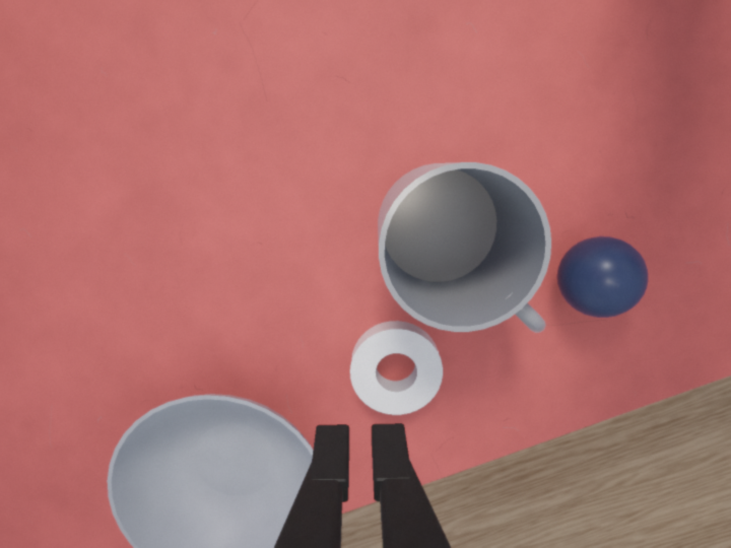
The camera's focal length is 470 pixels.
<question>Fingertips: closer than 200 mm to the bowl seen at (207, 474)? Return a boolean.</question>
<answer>False</answer>
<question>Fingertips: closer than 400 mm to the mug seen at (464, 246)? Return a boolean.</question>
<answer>True</answer>
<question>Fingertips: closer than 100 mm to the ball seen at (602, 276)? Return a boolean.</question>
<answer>False</answer>
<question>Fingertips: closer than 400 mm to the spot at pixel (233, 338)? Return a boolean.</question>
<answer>True</answer>
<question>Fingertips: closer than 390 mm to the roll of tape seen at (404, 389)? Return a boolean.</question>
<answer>True</answer>
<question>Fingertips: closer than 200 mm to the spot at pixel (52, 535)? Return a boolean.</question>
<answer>False</answer>
